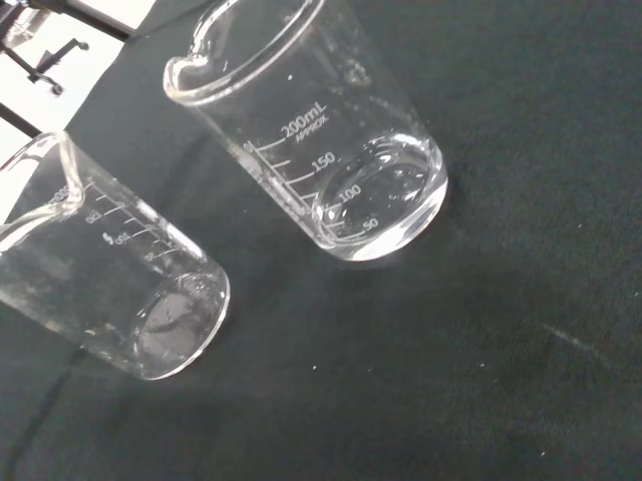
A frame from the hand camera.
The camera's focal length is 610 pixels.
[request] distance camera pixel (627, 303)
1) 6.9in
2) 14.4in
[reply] 1) 6.9in
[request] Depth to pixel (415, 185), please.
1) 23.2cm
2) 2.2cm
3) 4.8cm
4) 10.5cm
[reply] 1) 23.2cm
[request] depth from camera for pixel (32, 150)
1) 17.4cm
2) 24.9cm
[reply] 2) 24.9cm
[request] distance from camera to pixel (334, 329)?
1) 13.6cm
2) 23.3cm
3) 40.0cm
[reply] 2) 23.3cm
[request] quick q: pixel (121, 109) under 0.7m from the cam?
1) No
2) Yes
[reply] 2) Yes
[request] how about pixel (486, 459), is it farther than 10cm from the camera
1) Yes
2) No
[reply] 1) Yes
